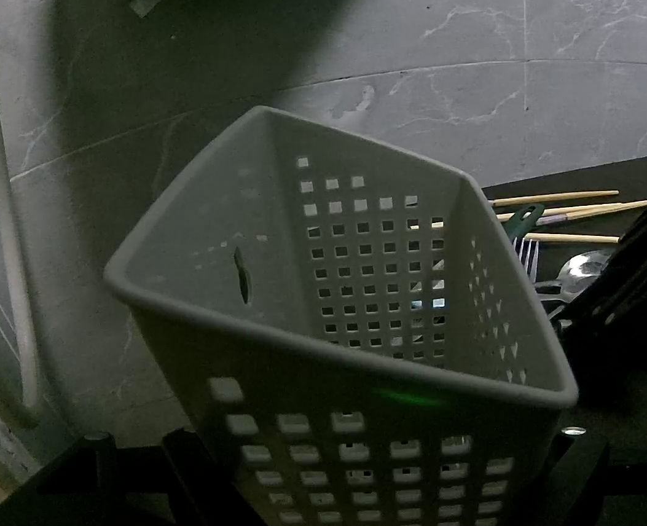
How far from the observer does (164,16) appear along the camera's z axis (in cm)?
32.7

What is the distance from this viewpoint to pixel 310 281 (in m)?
0.19

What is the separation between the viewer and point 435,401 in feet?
0.23

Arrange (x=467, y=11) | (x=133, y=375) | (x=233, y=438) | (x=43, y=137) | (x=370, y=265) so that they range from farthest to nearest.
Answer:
(x=133, y=375)
(x=467, y=11)
(x=43, y=137)
(x=370, y=265)
(x=233, y=438)

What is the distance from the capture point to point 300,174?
17.3 cm

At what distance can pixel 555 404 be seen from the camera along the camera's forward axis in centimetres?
6.6

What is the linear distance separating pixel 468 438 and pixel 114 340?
0.46 metres

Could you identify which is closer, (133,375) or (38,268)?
(38,268)

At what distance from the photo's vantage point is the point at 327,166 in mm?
172

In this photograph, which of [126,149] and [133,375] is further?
[133,375]

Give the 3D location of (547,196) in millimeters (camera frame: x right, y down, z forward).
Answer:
(224, -71, 426)

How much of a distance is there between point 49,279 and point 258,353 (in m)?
0.42

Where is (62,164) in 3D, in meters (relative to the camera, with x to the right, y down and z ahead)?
(-0.235, -0.090, 0.359)

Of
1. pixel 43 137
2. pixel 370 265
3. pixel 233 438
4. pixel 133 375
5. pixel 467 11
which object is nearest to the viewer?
pixel 233 438

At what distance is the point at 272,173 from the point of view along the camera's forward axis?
17.0cm

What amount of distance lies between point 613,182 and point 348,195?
44.7 cm

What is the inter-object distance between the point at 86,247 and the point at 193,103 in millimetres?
167

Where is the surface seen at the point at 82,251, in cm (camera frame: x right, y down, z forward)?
(-23.4, -1.5, 40.2)

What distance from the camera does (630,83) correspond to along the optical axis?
469 millimetres

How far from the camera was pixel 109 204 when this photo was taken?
390 mm

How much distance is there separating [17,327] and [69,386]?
0.495 feet

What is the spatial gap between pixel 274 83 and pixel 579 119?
1.184 ft

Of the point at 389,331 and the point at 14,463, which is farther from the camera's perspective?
the point at 14,463
